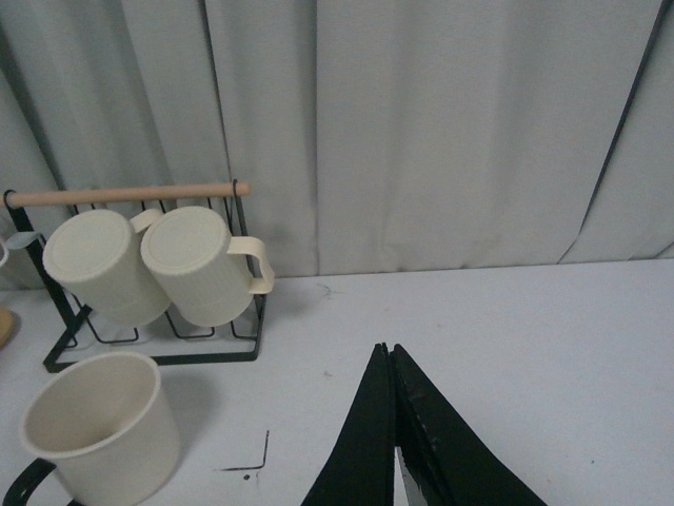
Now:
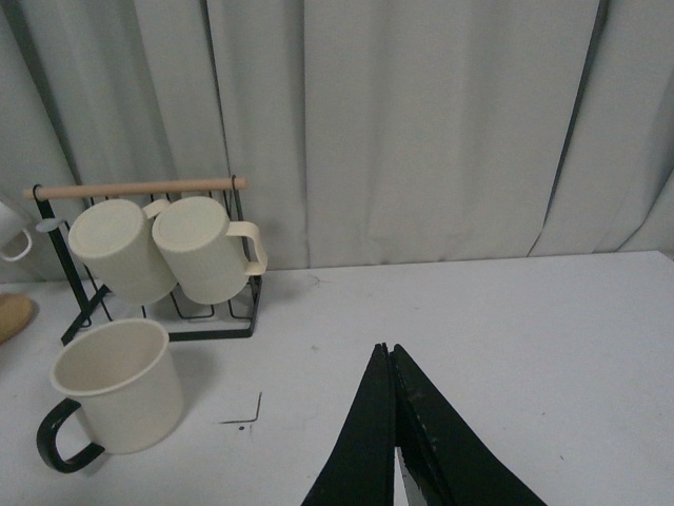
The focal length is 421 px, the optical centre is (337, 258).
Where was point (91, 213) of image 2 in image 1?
[70, 227]
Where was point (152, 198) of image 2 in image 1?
[143, 206]
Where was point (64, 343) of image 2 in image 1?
[47, 369]
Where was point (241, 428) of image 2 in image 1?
[246, 477]
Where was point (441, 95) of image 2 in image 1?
[474, 86]
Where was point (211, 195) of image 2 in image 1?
[209, 202]
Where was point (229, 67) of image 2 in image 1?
[228, 54]
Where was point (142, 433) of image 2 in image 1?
[132, 490]
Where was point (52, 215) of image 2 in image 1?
[28, 225]
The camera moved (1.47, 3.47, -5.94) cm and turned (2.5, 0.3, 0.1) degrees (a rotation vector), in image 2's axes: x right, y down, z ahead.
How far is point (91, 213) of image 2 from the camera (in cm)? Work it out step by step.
In image 1: (70, 227)
Lens distortion: small
Without the rotation = (70, 227) rotated by (-2.5, -0.3, -0.1) degrees = (67, 246)
Disparity in y = 246 - 213 = 33 px
Pixels from centre = 246 - 258 = -12 px
Depth = (focal length · move down - pixels from centre · move ahead) / disparity = (421 · 3.47 - (-12) · (-5.94)) / 33 = (1460.87 - 71.28) / 33 = 1389.59 / 33 = 42.1 cm
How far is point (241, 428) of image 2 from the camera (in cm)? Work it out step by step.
In image 1: (246, 477)
Lens distortion: small
Without the rotation = (246, 477) rotated by (-2.5, -0.3, -0.1) degrees = (242, 501)
Disparity in y = 501 - 428 = 73 px
Pixels from centre = 501 - 258 = 243 px
Depth = (focal length · move down - pixels from centre · move ahead) / disparity = (421 · 3.47 - 243 · (-5.94)) / 73 = (1460.87 - (-1443.42)) / 73 = 2904.29 / 73 = 39.8 cm
